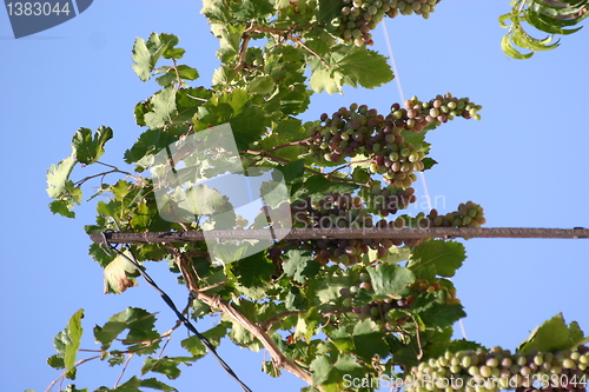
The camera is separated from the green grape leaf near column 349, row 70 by 1254 mm.
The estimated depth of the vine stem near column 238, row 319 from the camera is 1032 mm.
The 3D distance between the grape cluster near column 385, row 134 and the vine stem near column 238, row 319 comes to 287 mm.
